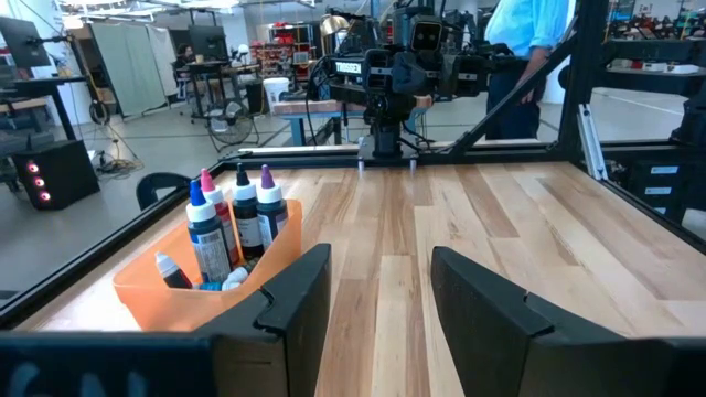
**Relative to the gripper, is the white cap @ <200, 213> on the left? (Y/N)**
Y

**What is the current distance between the fingertips and the bottle @ <206, 235>, in m?**
0.311 meters

**With depth held fixed, what translation aligns the gripper with the orange tray @ <168, 309>, in m?**
0.170 meters left; 0.133 meters down

**how much do we shift the wrist sideways to center the fingers on the blue cap @ <194, 188>
Answer in m.**
0.176 meters left

**How much does the wrist need to advance for the fingertips to be even with the white cap @ <200, 213>, in m?**
0.243 meters

